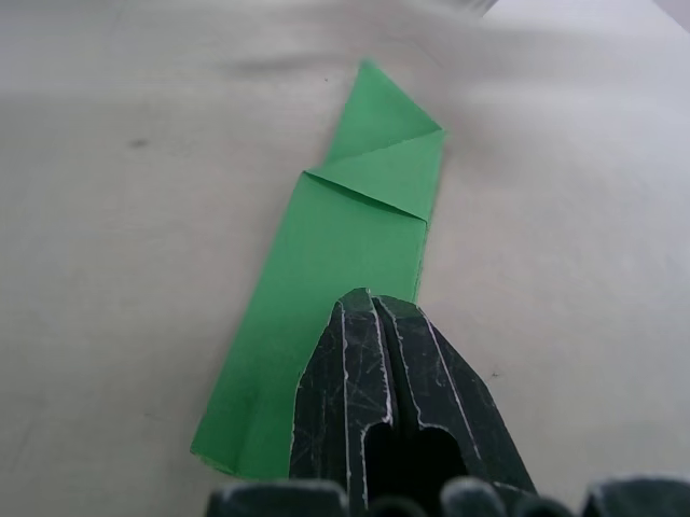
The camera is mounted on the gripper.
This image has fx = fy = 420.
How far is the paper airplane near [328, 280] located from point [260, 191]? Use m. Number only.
0.033
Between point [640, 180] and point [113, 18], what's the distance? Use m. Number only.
0.198
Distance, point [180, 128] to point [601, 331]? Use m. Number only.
0.133
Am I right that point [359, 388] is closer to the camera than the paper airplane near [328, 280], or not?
Yes
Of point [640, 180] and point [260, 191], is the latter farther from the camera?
No
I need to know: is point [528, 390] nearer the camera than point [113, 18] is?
Yes
